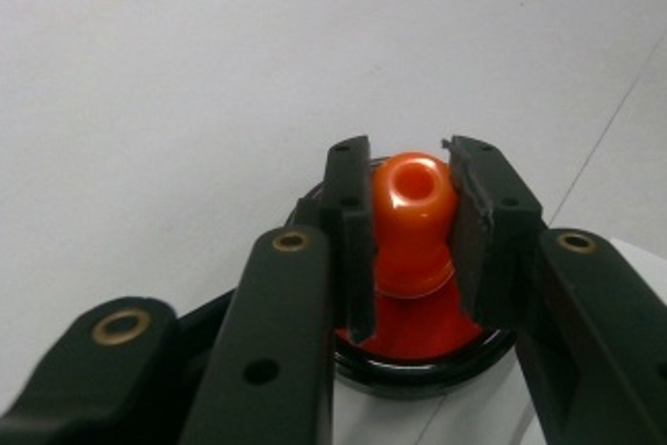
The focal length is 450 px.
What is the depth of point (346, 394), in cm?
11.0
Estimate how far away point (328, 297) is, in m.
0.06
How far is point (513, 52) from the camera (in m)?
0.18
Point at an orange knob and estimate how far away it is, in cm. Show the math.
Pixel: (412, 192)
Endpoints: (414, 153), (414, 297)
Span in pixels = 297 - 153 = 144 px
True span ≈ 3.3 cm
Distance = focal length · true span / span in pixels = 450 · 3.3 / 144 = 10.3 cm
